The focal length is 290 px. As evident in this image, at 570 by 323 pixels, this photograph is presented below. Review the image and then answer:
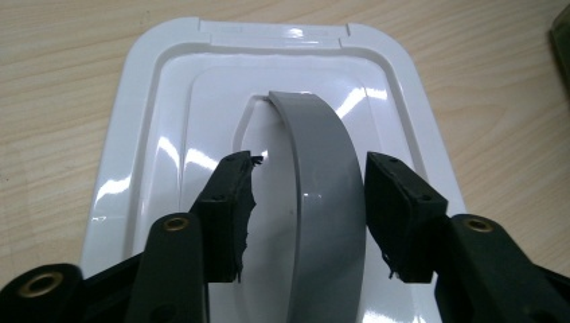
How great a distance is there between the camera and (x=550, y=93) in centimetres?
19.4

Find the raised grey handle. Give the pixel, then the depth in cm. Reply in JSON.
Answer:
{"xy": [323, 202], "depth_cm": 8.0}

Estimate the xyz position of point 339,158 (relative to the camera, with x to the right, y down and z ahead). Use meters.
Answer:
(0.017, -0.001, 0.088)

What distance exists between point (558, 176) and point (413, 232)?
157mm

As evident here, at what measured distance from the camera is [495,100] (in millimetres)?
186

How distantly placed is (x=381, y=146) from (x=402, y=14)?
0.394 feet

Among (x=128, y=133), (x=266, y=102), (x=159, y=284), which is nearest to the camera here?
(x=159, y=284)

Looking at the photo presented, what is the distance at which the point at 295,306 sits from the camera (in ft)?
0.253

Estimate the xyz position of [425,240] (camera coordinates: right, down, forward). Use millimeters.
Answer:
(35, 20, 72)

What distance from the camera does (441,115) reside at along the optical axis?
17.5 cm

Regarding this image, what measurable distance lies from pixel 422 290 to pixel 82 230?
0.153 metres

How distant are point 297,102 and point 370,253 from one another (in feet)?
0.241

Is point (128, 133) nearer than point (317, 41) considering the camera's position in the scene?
Yes

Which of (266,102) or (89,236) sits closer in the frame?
(89,236)

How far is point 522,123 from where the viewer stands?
0.180m

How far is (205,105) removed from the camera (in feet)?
0.504

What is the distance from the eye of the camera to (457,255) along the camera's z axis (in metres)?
0.061

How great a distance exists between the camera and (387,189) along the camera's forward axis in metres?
0.082
